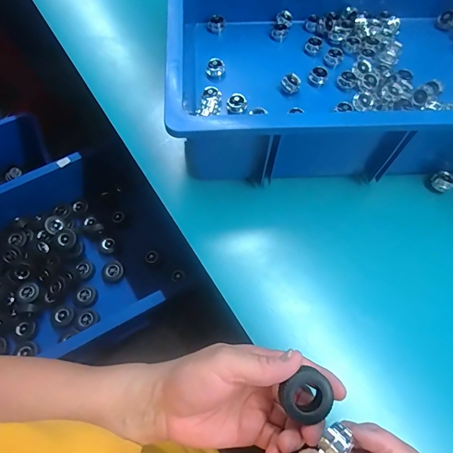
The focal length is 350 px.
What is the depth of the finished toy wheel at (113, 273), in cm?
58.5
